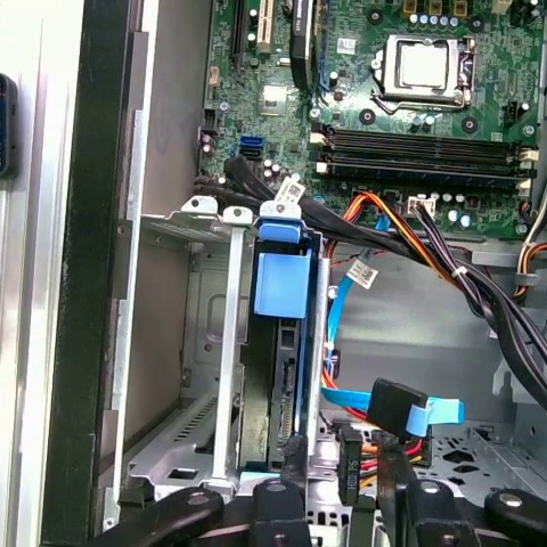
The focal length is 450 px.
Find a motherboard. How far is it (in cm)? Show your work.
Position in the image: (401, 99)
Edge pixels: (205, 105), (537, 120)
Size in pixels = √((537 - 205)² + (120 - 105)²) = 332 px
Real size ≈ 24.6 cm
Distance from the camera = focal length · real size / size in pixels = 450 · 24.6 / 332 = 33.3 cm
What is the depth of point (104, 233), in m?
0.174
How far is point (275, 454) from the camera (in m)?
0.194
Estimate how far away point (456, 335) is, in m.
0.348
